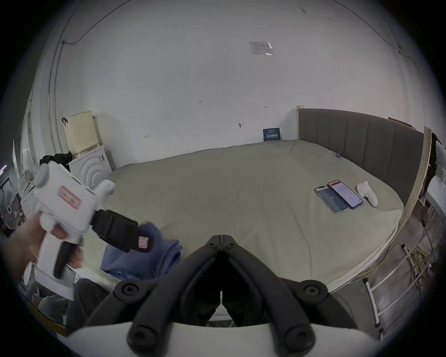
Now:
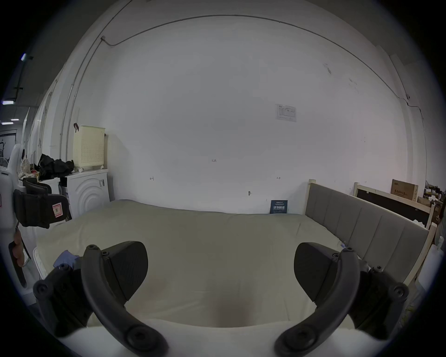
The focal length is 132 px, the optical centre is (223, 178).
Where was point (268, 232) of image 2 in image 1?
[262, 152]
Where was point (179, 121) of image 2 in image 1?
[159, 77]
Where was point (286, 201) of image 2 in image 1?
[278, 129]
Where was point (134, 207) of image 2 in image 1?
[136, 166]
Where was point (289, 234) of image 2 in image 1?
[283, 151]
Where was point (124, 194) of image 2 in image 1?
[124, 161]
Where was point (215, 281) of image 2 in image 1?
[215, 190]
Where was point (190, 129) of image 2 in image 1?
[171, 80]
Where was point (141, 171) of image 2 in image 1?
[135, 133]
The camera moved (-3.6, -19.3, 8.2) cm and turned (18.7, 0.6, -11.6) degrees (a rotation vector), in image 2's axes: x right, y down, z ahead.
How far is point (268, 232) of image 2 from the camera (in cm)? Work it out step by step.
In image 1: (262, 152)
Lens distortion: too large to triangulate
Depth by eye ≈ 81.3 cm
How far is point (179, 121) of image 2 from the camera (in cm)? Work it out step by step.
In image 1: (159, 77)
Lens distortion: too large to triangulate
Depth by eye ≈ 112.8 cm
